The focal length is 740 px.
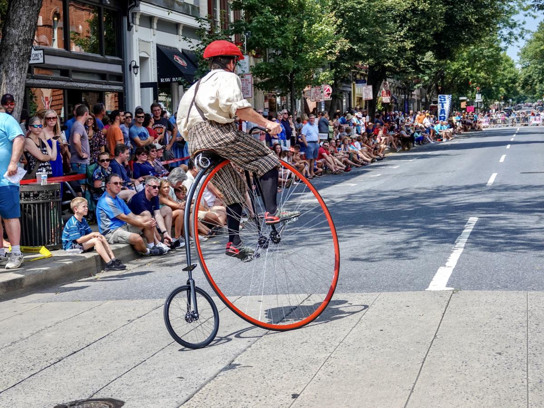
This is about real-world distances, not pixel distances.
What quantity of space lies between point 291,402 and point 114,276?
211 inches

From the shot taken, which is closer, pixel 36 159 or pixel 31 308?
pixel 31 308

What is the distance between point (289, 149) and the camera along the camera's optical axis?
21.1 m

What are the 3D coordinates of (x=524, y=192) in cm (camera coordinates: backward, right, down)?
(-1503, 511, -23)

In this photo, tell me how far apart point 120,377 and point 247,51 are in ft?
74.8

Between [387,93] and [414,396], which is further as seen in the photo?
[387,93]

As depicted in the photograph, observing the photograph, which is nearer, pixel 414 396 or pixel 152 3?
pixel 414 396

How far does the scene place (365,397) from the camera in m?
3.99

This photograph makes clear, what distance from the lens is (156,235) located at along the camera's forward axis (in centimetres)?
1098

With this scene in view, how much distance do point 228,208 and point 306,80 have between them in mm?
23870

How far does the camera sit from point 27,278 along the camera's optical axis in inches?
324

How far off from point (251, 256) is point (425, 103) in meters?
65.1

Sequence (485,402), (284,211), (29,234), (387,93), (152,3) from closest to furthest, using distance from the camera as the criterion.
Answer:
(485,402) → (284,211) → (29,234) → (152,3) → (387,93)

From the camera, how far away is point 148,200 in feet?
35.9

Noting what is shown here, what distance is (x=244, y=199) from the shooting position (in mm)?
5699

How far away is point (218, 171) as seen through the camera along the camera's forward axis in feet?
18.0

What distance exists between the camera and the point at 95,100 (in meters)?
23.6

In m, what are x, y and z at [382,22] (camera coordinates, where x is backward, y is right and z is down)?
(-39.12, 5.83, -9.54)

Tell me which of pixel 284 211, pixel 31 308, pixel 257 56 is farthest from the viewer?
pixel 257 56

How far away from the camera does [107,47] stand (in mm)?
24705

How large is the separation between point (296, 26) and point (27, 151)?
17.6m

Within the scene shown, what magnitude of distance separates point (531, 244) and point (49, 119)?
7.39m

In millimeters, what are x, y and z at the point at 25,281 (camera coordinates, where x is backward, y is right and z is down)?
(-8196, -2719, 851)
